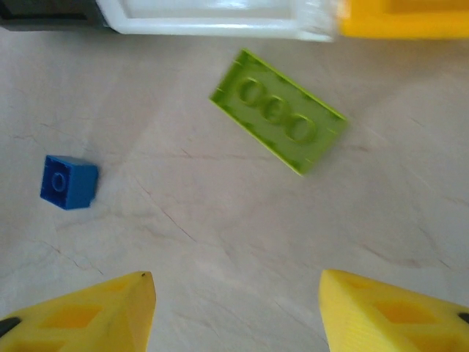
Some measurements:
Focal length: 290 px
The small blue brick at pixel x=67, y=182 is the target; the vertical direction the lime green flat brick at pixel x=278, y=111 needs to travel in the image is down.
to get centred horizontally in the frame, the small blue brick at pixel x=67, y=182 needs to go right.
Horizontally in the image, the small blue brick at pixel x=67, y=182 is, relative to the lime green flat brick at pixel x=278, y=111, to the left.
